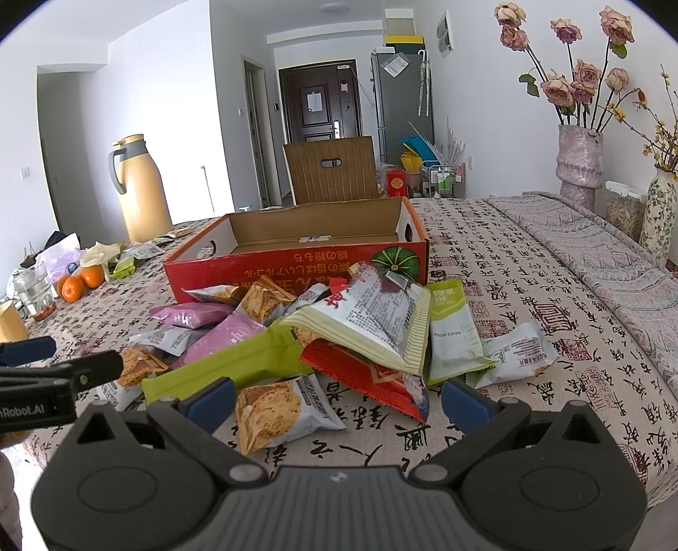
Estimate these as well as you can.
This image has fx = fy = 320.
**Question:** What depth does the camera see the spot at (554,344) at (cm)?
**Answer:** Roughly 25.8 cm from the viewpoint.

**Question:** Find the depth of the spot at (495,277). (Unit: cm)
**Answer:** 38.7 cm or so.

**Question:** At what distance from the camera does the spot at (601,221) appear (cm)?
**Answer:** 47.9 cm or so.

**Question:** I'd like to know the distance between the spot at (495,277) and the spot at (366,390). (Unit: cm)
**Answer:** Around 28.0 cm, point to point.

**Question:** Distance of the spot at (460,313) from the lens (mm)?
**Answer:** About 284 mm.

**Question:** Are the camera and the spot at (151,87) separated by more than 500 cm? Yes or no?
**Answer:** No.

